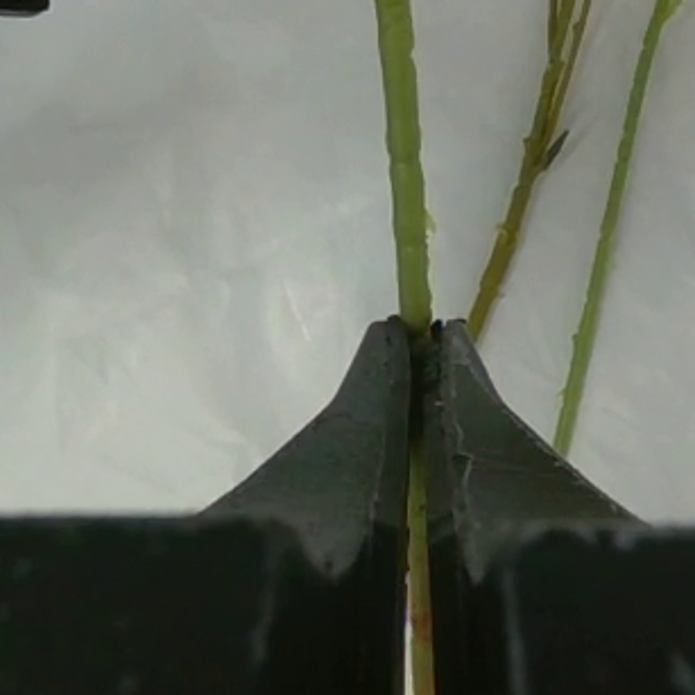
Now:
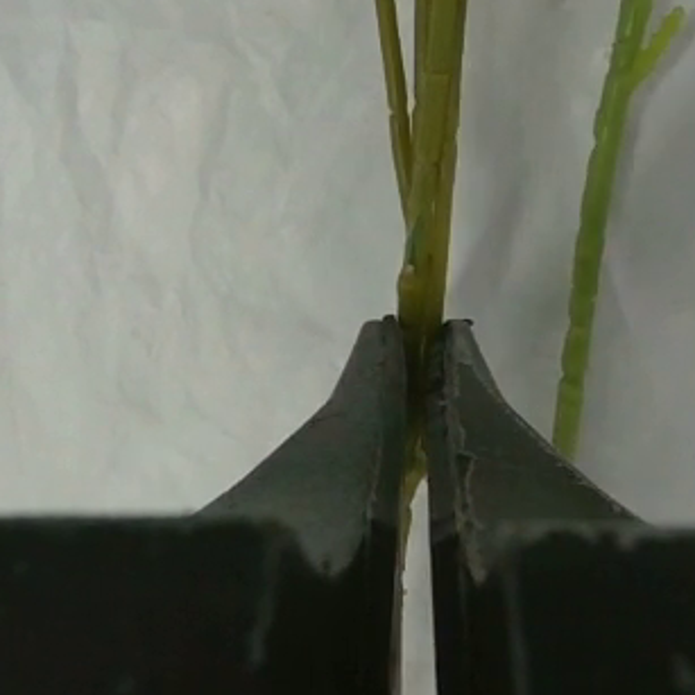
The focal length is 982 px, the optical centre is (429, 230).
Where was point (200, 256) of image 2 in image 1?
[440, 89]
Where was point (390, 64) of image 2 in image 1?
[548, 7]
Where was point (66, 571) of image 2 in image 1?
on the gripper
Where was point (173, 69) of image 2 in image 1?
out of view
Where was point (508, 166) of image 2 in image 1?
[598, 63]
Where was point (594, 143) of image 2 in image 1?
[641, 56]
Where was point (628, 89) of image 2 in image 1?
[659, 32]
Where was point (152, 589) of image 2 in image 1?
on the gripper
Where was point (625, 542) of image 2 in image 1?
on the gripper
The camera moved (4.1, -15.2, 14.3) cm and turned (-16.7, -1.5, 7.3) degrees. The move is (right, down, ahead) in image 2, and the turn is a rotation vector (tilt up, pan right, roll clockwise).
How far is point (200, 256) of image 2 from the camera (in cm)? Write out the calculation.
Match in image 1: (440, 89)
Lens distortion: small
Without the rotation = (440, 89) rotated by (16.7, 1.5, -7.3) degrees = (429, -227)
Shift in y = -227 - 256 = -483 px
Pixels from centre = -227 - 230 = -457 px
Depth = (focal length * move down - pixels from centre * move ahead) / shift = (982 * (-15.2) - (-457) * 14.3) / (-483) = (-14926.4 - (-6535.1)) / (-483) = -8391.3 / (-483) = 17.4 cm
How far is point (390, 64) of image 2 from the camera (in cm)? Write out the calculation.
Match in image 1: (548, 7)
Lens distortion: small
Without the rotation = (548, 7) rotated by (16.7, 1.5, -7.3) degrees = (538, -344)
Shift in y = -344 - 64 = -408 px
Pixels from centre = -344 - 230 = -574 px
Depth = (focal length * move down - pixels from centre * move ahead) / shift = (982 * (-15.2) - (-574) * 14.3) / (-408) = (-14926.4 - (-8208.2)) / (-408) = -6718.2 / (-408) = 16.5 cm
